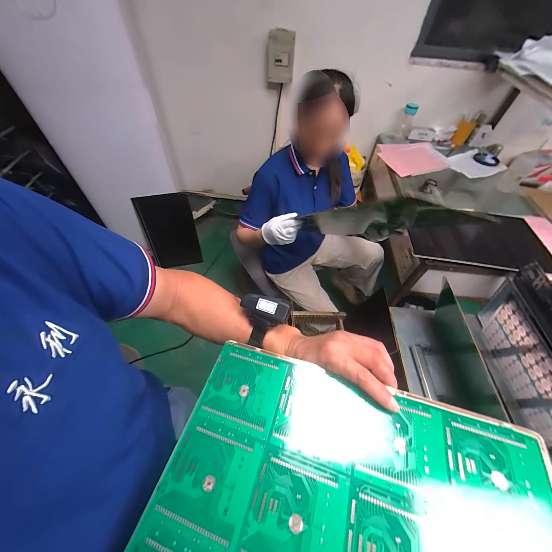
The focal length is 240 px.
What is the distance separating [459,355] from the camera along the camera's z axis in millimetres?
903

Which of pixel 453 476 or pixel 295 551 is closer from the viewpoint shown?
pixel 295 551

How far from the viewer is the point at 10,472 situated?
146 millimetres

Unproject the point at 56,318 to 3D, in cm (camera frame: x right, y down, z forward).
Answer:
(-17.7, 3.4, 19.0)

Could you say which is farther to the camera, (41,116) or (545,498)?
(41,116)

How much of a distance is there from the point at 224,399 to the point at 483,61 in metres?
1.912

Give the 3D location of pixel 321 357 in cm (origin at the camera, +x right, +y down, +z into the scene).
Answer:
(5.3, 9.6, 27.9)

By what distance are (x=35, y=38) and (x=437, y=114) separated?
185.5 cm

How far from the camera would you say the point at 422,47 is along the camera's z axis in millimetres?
1193

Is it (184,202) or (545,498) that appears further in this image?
(184,202)

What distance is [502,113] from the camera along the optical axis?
4.367ft

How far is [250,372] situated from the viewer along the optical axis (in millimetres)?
287

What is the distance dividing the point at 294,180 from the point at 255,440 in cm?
82.4

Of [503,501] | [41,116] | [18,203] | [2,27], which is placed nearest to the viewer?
[18,203]

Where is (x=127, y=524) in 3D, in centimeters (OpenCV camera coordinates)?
(-14.2, 23.8, 22.6)

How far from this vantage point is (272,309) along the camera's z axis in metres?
0.329

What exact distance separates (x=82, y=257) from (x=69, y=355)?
9.5cm

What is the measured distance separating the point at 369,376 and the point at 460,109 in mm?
1764

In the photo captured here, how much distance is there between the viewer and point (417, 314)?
105.9 centimetres

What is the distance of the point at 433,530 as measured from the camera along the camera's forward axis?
0.643 feet

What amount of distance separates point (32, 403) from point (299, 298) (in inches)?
38.74

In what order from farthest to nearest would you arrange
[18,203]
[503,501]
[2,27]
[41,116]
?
[41,116] → [2,27] → [503,501] → [18,203]

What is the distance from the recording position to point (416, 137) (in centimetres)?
144.3
